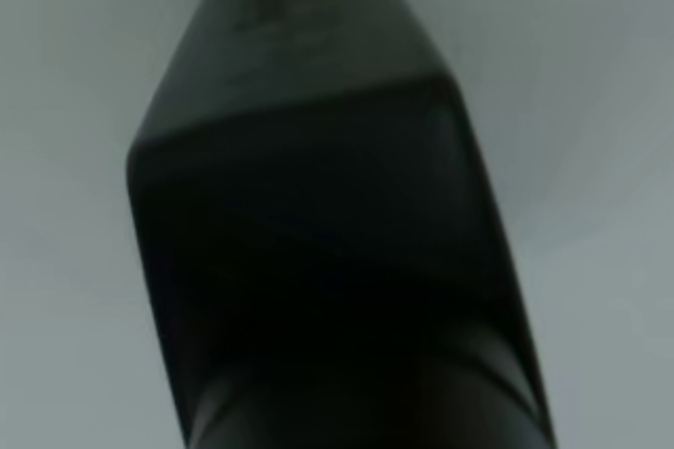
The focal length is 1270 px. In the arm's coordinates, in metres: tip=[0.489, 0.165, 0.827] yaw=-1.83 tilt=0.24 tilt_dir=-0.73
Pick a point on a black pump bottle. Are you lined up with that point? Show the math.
Black pump bottle: at (333, 243)
Where the gripper would land: (389, 353)
Error right in the image ≈ -0.006 m
Error up in the image ≈ 0.013 m
Image right, in the arm's axes = (cos(yaw), sin(yaw)) = (cos(-1.83), sin(-1.83)) = (-0.256, -0.967)
Image up, in the arm's axes = (-sin(yaw), cos(yaw)) = (0.967, -0.256)
Move = error right * image right + error up * image up = -0.006 * (-0.256, -0.967) + 0.013 * (0.967, -0.256) = (0.014, 0.002) m
Target = tip + move = (0.489, 0.165) + (0.014, 0.002) = (0.503, 0.167) m
Distance to move = sqrt(0.014^2 + 0.002^2) = 0.014 m
Lined up (within 0.02 m)? 0.014 < 0.02, so yes
